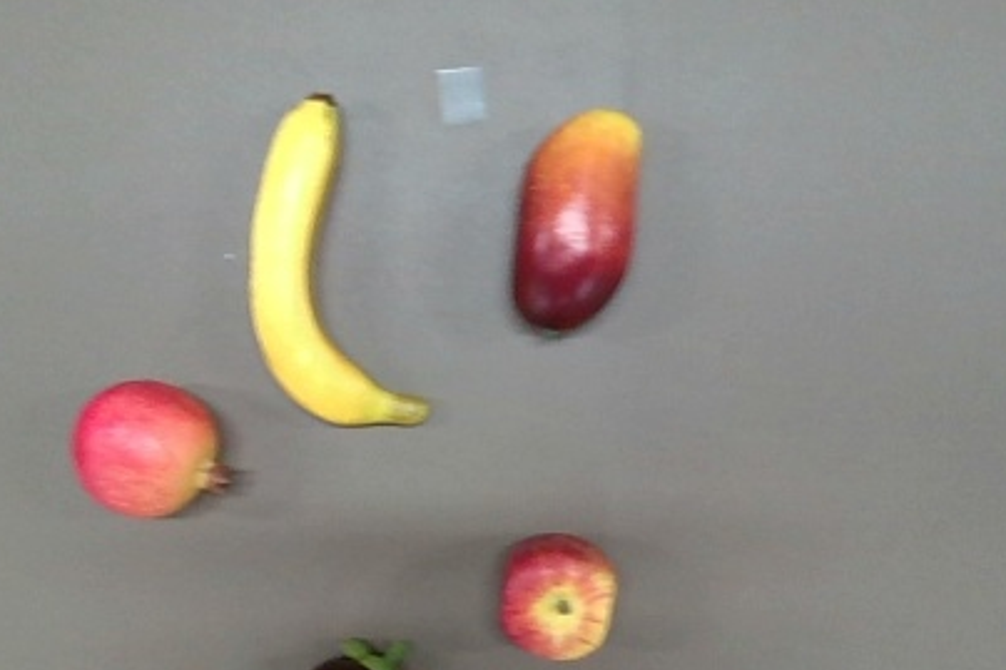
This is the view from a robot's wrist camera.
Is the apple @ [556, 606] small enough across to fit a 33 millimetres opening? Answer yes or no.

No.

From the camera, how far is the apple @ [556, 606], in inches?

~20.7 inches.

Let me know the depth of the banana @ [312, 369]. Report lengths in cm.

~54.2 centimetres.

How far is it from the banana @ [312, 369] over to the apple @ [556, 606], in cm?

~18.8 centimetres.

